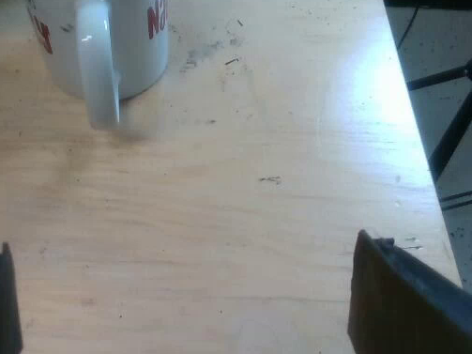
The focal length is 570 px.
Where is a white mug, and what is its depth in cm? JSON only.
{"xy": [97, 9], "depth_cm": 28.3}
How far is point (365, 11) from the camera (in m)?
0.398
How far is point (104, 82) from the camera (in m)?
0.287
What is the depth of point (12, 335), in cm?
10.4
